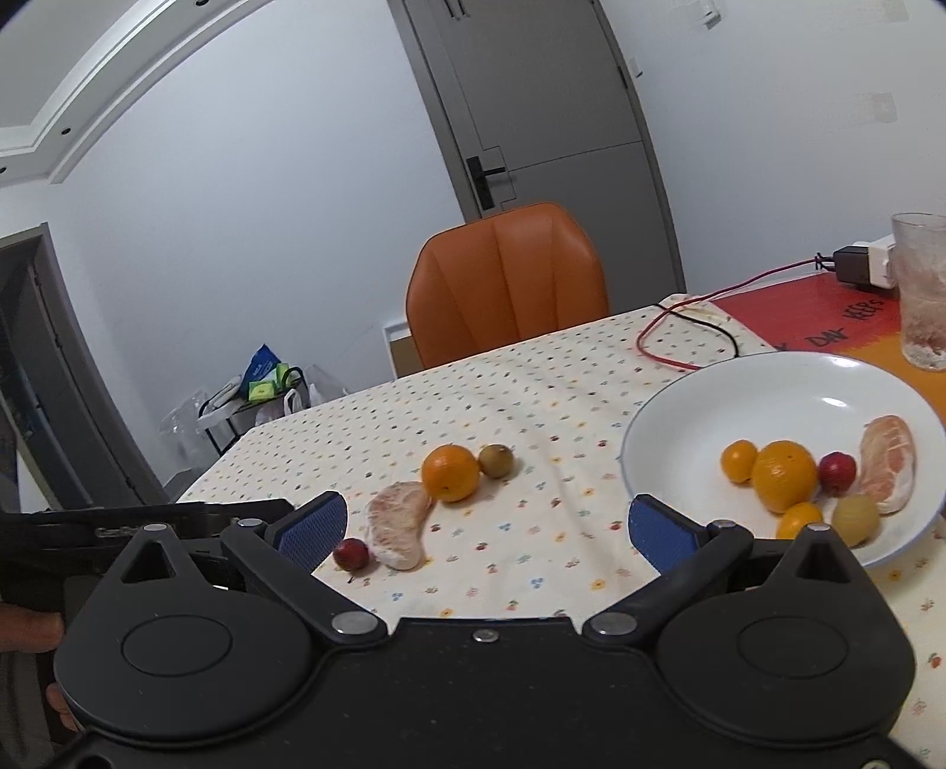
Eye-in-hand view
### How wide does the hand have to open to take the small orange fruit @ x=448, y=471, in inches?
1.7 in

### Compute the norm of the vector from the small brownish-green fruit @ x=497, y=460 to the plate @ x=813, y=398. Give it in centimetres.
24.1 cm

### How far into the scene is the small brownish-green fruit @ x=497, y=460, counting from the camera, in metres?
0.328 m

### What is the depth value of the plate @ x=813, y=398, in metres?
0.252 m

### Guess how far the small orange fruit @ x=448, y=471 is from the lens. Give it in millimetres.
312 mm

